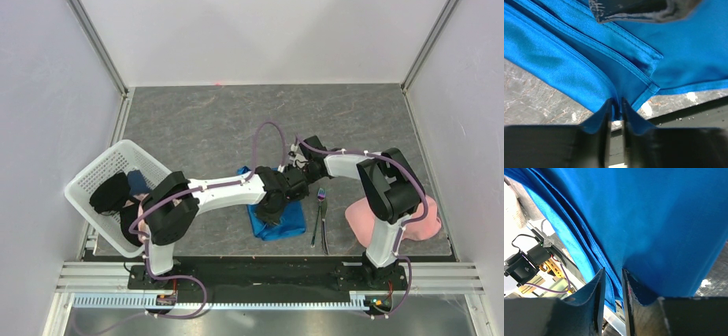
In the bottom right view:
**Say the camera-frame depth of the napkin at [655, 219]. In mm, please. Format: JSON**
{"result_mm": 77}

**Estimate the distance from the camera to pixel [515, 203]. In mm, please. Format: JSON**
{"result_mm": 322}

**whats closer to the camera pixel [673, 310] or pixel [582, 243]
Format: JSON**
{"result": "pixel [673, 310]"}

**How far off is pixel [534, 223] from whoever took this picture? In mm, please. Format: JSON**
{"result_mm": 417}

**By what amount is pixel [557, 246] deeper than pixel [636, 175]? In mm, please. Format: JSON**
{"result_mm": 329}

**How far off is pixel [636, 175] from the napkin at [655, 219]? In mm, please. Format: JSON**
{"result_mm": 24}

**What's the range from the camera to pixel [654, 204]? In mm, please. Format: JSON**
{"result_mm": 72}

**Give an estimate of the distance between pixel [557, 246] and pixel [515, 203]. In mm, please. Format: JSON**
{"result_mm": 139}

